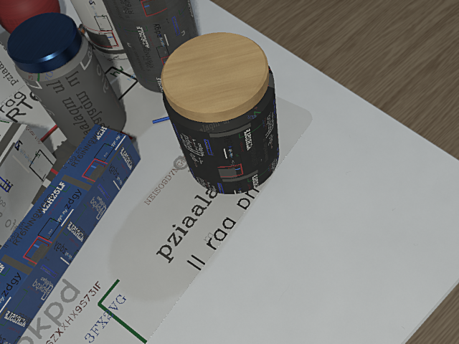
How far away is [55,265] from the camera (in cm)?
39.1

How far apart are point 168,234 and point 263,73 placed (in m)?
0.171

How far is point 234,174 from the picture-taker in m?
0.390

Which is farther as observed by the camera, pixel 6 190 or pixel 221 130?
pixel 6 190

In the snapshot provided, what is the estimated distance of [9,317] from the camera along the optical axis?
0.360 metres

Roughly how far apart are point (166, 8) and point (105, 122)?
0.125 m

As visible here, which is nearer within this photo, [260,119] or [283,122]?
[260,119]

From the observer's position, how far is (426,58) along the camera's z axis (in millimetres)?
1593

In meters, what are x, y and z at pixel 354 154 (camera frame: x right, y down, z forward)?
(0.118, -0.017, 0.431)

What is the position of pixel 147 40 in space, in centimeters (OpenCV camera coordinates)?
(-7.8, -12.5, 43.3)

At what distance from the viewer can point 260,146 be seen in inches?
14.71

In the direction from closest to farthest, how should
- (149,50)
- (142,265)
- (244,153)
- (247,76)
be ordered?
(247,76)
(244,153)
(142,265)
(149,50)

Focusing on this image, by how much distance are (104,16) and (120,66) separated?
0.223ft

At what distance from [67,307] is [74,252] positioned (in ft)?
0.157

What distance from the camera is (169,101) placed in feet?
1.118

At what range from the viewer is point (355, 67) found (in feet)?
5.301

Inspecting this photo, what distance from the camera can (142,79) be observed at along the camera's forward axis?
490 millimetres
